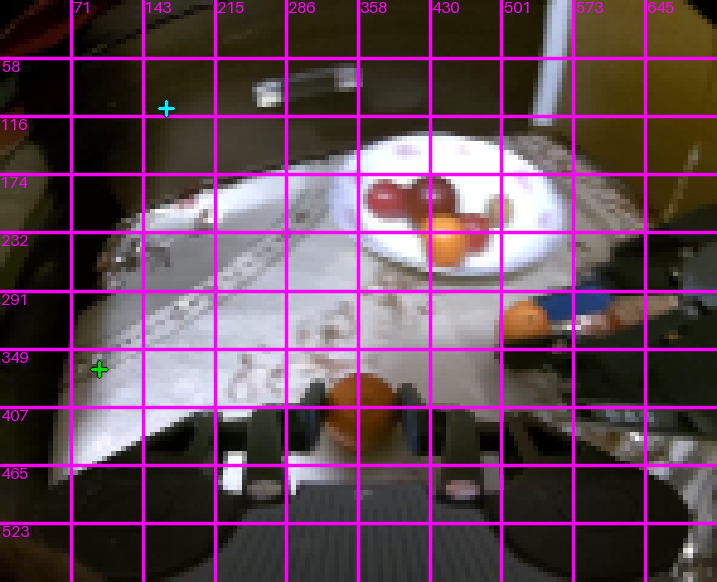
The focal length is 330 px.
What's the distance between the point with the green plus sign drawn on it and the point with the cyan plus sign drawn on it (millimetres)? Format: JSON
{"result_mm": 232}

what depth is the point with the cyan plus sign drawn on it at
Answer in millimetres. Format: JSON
{"result_mm": 224}

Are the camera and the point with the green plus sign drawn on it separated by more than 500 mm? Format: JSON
{"result": false}

